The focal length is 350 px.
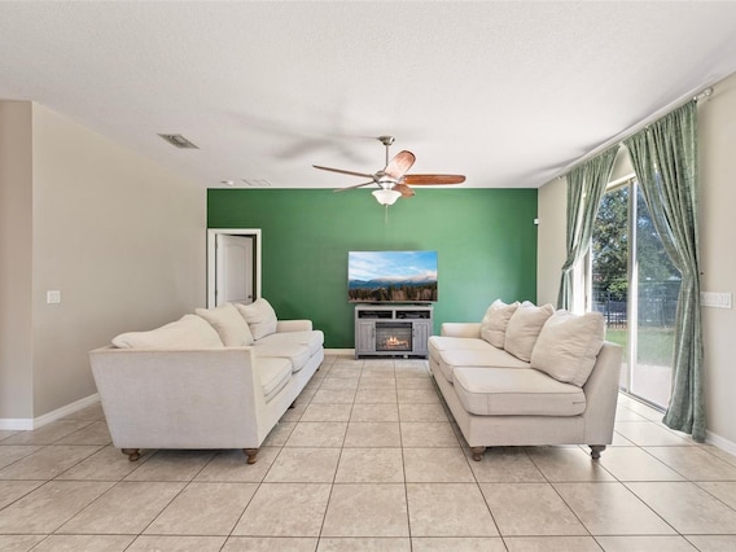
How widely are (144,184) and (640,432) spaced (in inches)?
226

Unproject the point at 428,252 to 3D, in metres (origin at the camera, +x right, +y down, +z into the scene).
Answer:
(0.95, -0.37, 5.42)

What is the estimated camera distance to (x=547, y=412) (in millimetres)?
2306

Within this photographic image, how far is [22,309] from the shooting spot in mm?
3063

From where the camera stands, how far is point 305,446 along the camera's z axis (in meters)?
2.63

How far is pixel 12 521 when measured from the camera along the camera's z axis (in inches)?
75.2

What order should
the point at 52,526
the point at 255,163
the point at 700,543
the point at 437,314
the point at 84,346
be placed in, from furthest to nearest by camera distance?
the point at 437,314 > the point at 255,163 > the point at 84,346 > the point at 52,526 > the point at 700,543

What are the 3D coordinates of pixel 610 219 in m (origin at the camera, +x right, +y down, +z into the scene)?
(2.79, -0.65, 3.86)

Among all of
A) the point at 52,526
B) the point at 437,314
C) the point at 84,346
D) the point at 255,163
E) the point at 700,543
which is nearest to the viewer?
the point at 700,543

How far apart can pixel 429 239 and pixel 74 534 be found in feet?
16.2

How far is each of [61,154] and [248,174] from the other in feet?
6.63

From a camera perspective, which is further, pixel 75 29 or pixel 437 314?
pixel 437 314

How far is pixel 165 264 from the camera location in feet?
15.8

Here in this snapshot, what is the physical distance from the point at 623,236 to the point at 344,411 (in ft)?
11.4

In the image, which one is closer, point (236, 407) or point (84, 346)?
point (236, 407)

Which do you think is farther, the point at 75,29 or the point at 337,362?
the point at 337,362

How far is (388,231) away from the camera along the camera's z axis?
5681 mm

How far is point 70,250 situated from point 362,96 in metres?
3.04

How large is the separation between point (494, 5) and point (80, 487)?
3606mm

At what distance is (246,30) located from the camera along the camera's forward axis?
205 centimetres

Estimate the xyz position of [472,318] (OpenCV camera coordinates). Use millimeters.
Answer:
(1714, 688, 5622)

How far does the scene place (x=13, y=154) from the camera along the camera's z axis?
308cm

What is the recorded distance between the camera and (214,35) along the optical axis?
6.90 feet
